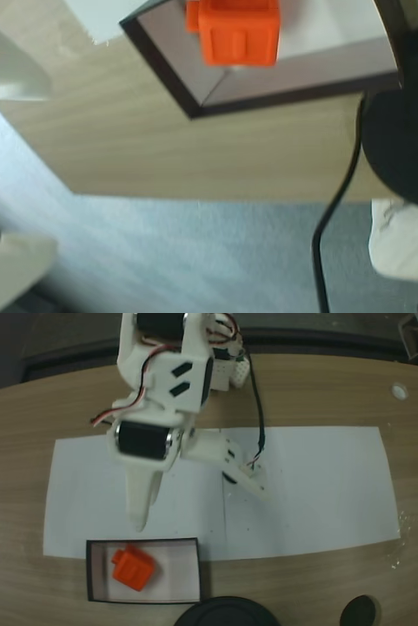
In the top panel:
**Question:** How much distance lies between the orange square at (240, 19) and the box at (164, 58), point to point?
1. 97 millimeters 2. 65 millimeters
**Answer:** 2

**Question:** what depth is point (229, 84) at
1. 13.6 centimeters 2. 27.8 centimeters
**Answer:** 2

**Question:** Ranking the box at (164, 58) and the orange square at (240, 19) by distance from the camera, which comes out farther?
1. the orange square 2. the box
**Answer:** 2

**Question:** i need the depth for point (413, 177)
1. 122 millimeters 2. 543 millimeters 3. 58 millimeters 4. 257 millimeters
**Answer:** 4

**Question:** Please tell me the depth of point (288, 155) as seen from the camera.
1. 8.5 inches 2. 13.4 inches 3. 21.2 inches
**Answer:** 2

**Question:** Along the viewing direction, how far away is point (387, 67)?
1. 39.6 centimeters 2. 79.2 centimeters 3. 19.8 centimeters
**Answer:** 3

